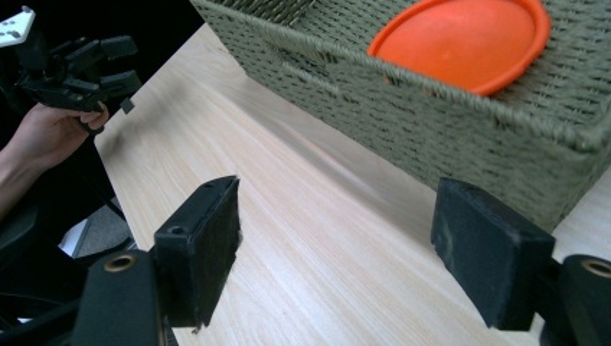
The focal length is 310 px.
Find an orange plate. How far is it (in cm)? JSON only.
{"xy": [461, 39], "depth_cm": 28.2}
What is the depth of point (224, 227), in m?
0.085
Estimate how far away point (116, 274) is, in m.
0.062
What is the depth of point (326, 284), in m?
0.248
